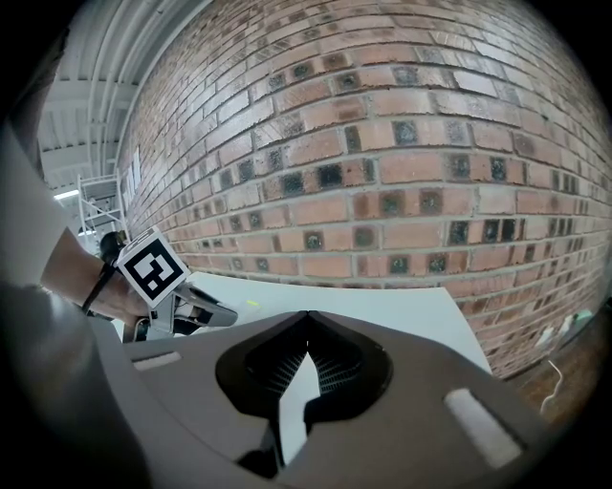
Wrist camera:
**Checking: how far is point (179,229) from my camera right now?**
Somewhere near 49.2 cm.

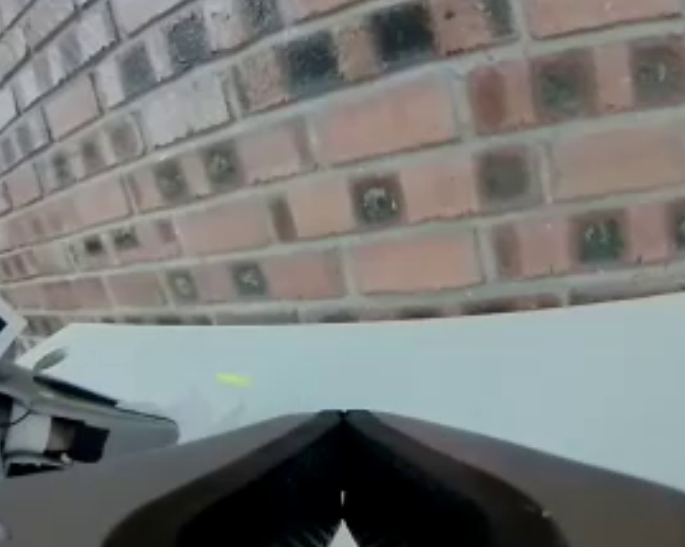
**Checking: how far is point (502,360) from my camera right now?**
Somewhere near 25.6 cm.

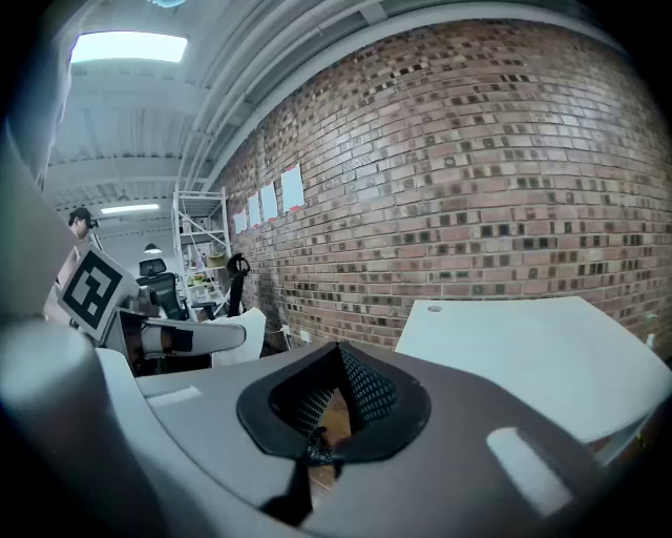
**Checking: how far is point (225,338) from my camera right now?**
Somewhere near 13.7 cm.

